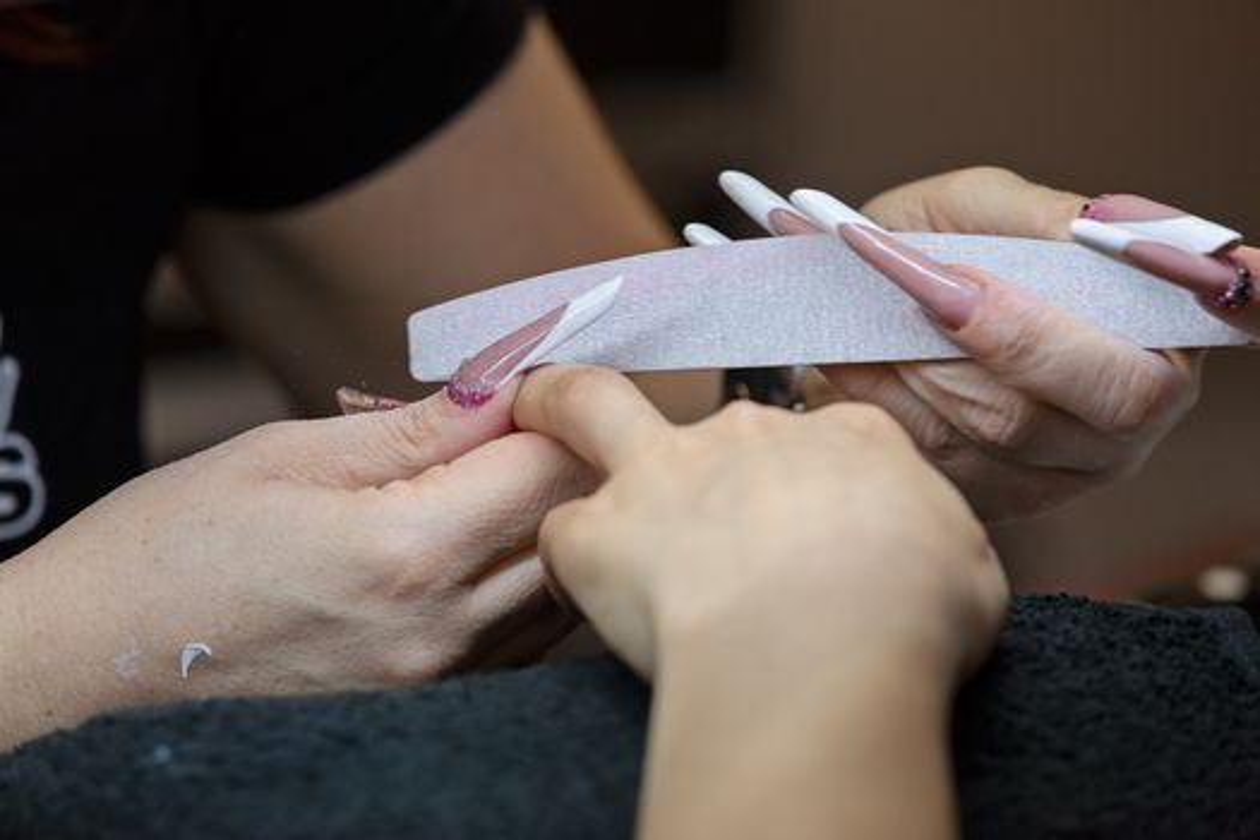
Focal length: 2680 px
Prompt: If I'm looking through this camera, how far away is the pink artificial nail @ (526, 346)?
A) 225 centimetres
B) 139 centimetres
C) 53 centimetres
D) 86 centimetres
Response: C

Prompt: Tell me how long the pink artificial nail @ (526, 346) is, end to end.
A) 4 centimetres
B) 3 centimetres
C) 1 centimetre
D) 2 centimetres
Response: A

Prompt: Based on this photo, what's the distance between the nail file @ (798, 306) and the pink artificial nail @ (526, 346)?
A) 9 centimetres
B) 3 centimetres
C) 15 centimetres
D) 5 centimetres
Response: D

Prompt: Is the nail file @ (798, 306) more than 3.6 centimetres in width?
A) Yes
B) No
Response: B

